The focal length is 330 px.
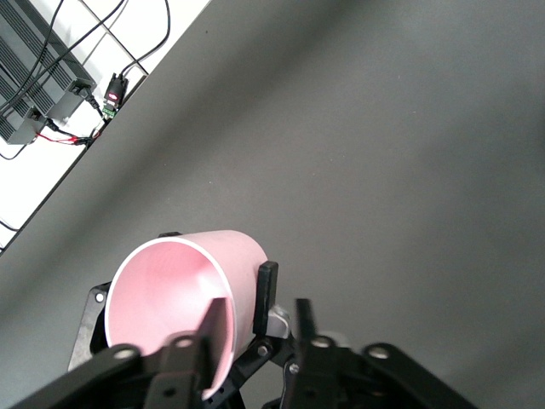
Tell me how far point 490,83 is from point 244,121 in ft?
1.406

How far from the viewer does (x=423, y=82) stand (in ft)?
1.839

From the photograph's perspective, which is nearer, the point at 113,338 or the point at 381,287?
the point at 113,338

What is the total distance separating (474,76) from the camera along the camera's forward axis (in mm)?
543

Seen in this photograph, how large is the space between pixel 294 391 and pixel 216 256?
0.079 metres

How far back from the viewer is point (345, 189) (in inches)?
24.43

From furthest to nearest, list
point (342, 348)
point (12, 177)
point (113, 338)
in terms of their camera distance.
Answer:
point (12, 177) → point (113, 338) → point (342, 348)

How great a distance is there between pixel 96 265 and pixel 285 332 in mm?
730

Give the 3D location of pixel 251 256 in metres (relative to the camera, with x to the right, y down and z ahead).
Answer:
(-0.014, 0.030, 0.192)

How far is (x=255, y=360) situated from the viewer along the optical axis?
179 mm

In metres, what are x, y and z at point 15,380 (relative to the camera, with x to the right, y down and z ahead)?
(-0.709, 0.478, 0.896)

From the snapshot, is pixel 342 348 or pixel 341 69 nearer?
pixel 342 348

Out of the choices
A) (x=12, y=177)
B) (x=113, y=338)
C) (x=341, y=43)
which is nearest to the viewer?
(x=113, y=338)

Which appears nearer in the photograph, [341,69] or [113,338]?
[113,338]

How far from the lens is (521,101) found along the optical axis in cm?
53.6

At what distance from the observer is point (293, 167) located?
633mm

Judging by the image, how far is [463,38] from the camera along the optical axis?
1.762 feet

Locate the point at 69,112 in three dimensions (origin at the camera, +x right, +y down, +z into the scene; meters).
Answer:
(-0.446, -0.203, 0.709)

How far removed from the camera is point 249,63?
2.018ft

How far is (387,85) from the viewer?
573 mm

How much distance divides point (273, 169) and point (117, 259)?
0.425 meters

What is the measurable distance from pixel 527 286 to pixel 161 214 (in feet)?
2.363

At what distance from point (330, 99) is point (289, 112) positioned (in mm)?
78
